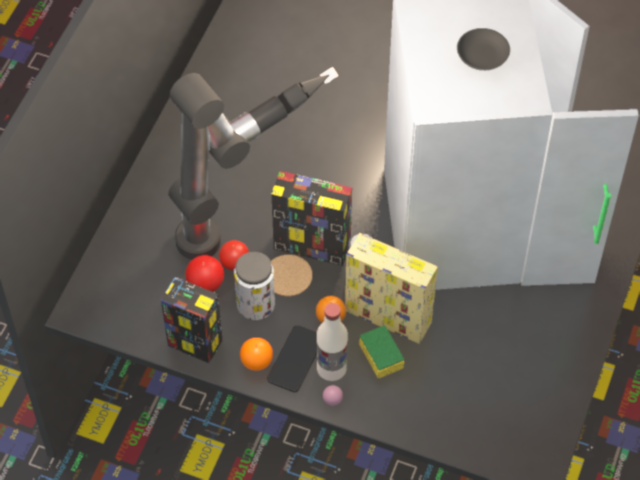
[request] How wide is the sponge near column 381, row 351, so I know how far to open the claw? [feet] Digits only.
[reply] 0.2
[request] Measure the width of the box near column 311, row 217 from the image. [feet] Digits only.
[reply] 0.5
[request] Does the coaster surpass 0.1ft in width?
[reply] yep
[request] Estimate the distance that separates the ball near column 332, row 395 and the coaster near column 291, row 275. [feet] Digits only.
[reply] 1.0
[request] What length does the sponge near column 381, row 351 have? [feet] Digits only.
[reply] 0.3
